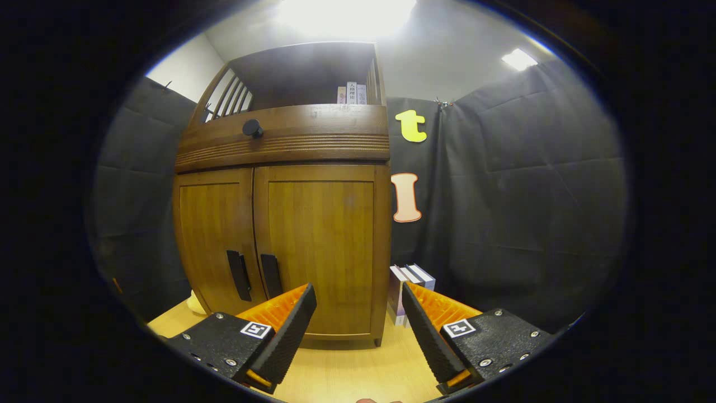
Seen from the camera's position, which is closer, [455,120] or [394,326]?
[394,326]

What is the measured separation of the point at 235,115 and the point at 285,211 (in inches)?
12.37

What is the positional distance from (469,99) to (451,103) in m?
0.148

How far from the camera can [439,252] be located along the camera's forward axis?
86.5 centimetres

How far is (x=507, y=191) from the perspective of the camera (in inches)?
21.68

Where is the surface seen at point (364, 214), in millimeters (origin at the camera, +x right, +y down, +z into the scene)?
(10, 18, 342)

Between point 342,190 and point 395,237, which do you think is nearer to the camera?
point 342,190

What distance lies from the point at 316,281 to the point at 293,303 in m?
0.258

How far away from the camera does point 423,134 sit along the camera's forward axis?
3.101 feet

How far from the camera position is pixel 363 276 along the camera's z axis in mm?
350

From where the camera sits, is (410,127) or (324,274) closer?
(324,274)

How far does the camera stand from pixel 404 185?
0.939 meters

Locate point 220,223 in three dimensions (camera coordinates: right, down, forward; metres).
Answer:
(-0.314, 0.045, 0.314)

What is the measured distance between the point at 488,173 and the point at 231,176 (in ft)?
3.028

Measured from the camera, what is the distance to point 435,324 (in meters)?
0.075

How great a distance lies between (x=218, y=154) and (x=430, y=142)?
1030mm

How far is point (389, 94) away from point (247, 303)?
1.401m

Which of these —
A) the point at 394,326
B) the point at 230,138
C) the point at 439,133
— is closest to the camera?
the point at 230,138

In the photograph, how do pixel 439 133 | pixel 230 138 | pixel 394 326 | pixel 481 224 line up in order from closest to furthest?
pixel 230 138 < pixel 394 326 < pixel 481 224 < pixel 439 133

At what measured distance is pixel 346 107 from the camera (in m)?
0.336

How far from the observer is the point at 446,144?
87.8cm

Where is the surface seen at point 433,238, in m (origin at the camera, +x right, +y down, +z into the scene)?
(0.414, 0.205, 0.928)

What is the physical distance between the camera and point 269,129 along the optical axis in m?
0.319
